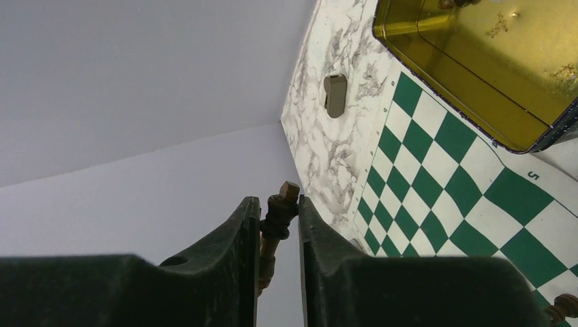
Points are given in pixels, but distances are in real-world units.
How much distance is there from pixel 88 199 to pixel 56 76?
39.0 cm

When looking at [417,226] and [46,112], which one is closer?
[417,226]

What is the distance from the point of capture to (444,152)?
293 millimetres

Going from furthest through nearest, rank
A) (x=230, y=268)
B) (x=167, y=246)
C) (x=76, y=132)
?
1. (x=167, y=246)
2. (x=76, y=132)
3. (x=230, y=268)

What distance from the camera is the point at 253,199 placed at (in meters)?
0.138

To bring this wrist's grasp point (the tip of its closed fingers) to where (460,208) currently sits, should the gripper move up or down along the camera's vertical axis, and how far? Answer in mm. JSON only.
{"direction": "down", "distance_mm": 24}

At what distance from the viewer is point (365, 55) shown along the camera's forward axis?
382mm

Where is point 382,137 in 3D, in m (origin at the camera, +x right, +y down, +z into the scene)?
(0.121, -0.037, 0.389)

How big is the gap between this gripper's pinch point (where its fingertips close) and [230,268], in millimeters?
72

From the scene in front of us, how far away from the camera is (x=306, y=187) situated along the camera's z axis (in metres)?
0.762

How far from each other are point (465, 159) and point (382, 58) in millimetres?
155

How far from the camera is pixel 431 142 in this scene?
1.003 ft

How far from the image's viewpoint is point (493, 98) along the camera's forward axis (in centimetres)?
21.8

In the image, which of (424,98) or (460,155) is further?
(424,98)

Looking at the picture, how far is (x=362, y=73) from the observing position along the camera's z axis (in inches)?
15.62

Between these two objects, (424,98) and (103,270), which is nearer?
(103,270)

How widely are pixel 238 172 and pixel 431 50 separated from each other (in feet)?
2.122

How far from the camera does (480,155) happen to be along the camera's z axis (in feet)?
0.836

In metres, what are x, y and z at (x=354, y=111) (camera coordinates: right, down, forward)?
(0.096, -0.080, 0.442)

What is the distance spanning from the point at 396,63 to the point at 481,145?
0.132 metres

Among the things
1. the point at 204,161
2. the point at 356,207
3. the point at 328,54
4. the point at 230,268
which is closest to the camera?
the point at 230,268

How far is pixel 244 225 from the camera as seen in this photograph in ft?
0.340

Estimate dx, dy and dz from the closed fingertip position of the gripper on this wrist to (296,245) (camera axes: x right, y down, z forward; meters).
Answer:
(0.021, 0.199, 0.653)

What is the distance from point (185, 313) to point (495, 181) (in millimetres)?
272

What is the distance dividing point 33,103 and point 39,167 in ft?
0.926

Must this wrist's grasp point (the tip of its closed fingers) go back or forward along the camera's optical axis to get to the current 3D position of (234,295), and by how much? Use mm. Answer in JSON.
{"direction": "back", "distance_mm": 66}

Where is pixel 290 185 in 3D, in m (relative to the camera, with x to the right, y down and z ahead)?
(0.000, 0.010, 0.144)
